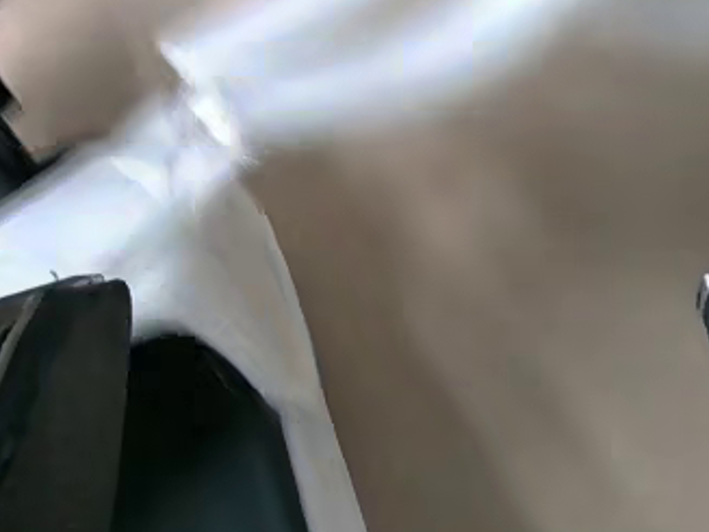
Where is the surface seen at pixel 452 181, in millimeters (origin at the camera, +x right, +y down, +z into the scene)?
(24, -21, 210)

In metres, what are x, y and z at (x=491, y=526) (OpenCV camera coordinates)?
(0.024, 0.047, 0.158)

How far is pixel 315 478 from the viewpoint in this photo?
0.551 ft

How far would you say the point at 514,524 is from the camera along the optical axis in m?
0.157

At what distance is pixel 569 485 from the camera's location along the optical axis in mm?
157

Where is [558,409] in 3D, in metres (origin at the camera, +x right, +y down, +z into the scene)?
(0.039, 0.027, 0.166)

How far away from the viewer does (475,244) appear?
0.197m

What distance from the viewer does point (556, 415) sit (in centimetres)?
16.6

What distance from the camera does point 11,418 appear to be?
0.065 m

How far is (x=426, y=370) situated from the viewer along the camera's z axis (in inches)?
7.19

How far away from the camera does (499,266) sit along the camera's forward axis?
0.191 metres

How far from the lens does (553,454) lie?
6.36 inches
